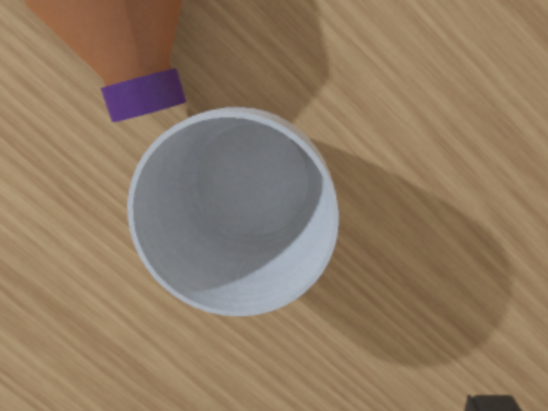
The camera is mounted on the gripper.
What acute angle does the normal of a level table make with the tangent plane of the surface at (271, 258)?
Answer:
14°
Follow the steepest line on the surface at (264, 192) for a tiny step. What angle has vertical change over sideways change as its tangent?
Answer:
0°
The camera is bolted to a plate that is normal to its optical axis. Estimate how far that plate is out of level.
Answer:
16°
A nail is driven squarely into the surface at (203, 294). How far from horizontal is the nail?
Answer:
2°
